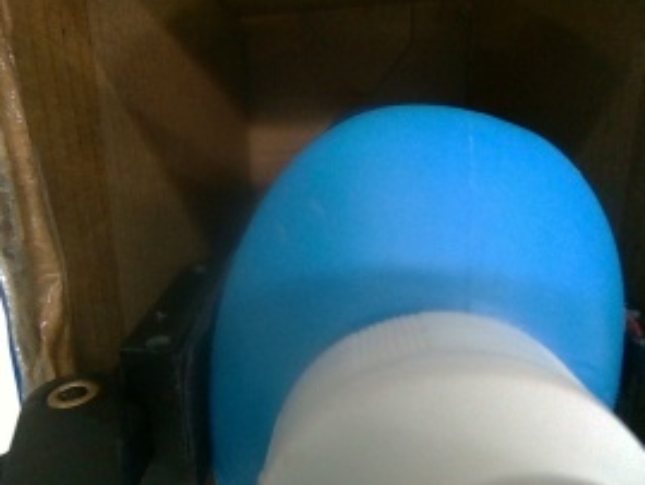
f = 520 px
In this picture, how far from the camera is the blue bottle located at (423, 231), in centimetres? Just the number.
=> 6.3
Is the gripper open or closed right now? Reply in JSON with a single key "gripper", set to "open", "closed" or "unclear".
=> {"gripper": "unclear"}
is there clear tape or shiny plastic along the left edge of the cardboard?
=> Yes, there's a shiny clear layer on the cardboard at the left.
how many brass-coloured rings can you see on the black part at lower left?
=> just one
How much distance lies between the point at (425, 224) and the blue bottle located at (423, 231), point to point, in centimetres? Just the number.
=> 0.1
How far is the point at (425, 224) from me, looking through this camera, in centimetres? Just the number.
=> 6.3
